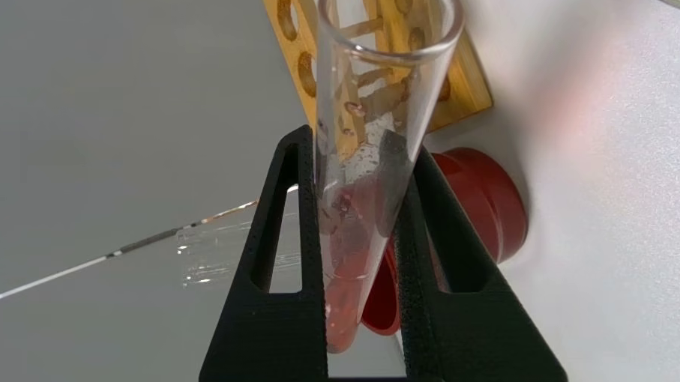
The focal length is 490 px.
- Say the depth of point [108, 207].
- 376mm
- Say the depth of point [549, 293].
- 271mm
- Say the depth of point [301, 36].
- 224mm
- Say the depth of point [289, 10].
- 238mm
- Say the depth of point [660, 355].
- 227mm
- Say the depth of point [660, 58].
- 179mm
